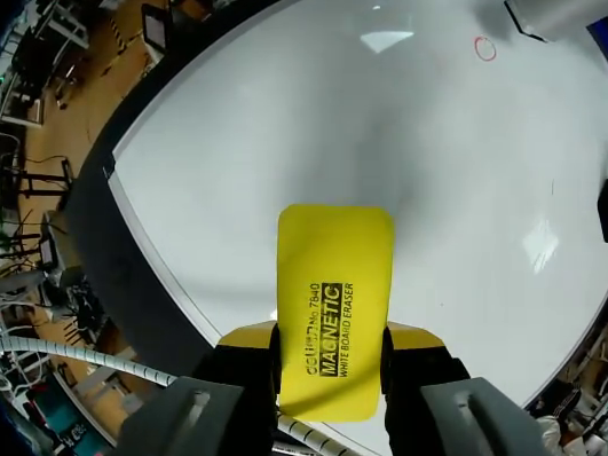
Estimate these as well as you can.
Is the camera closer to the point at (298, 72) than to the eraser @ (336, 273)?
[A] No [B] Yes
A
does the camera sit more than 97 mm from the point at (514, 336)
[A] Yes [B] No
A
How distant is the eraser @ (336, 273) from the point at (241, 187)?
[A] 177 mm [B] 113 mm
B
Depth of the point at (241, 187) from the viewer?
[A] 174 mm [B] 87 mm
A
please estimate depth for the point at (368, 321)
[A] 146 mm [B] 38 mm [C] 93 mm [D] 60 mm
C
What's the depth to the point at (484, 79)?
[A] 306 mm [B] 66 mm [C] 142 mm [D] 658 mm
C
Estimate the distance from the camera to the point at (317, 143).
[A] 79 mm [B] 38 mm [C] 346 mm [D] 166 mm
D
